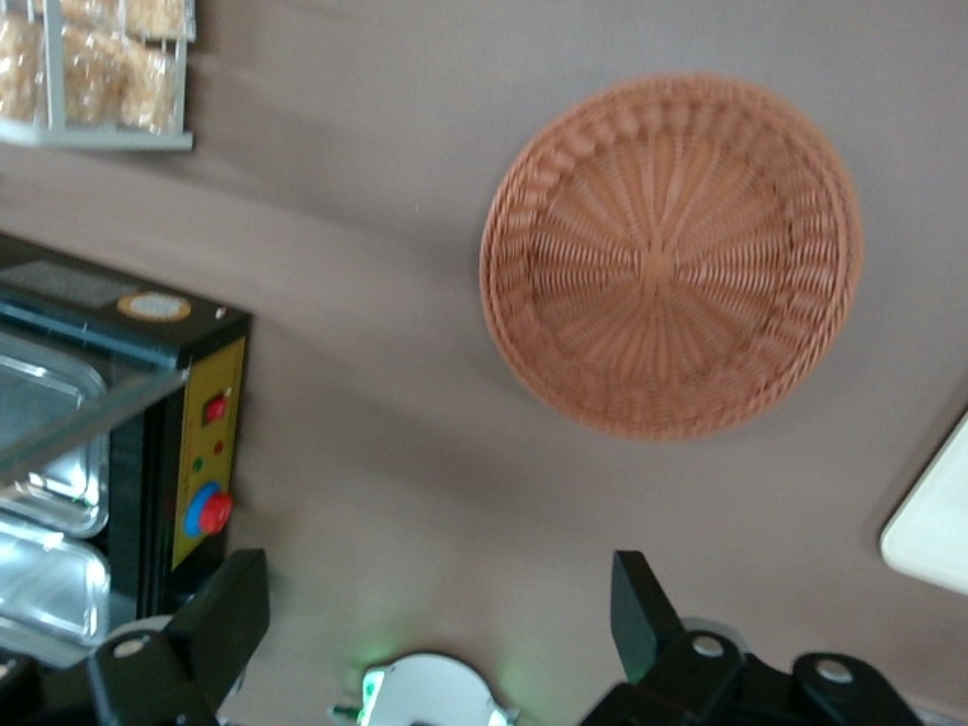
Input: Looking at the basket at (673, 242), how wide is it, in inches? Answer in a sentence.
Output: That'd be about 11.5 inches.
